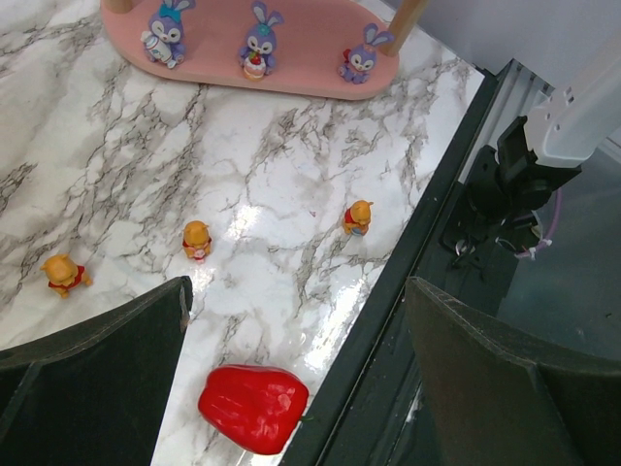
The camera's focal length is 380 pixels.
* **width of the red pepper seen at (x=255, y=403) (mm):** 84
